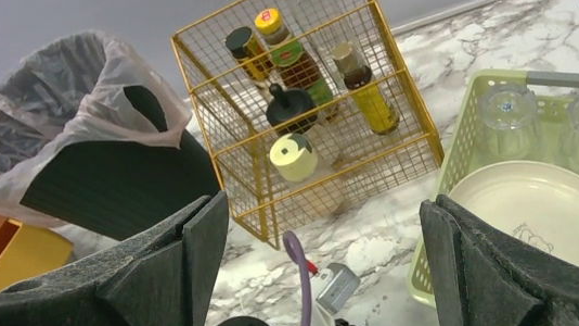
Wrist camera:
Query: In 3D, how far are the fingertips from the white plate located at (x=540, y=203) (cm)? Round it. Digits only.
Result: 42
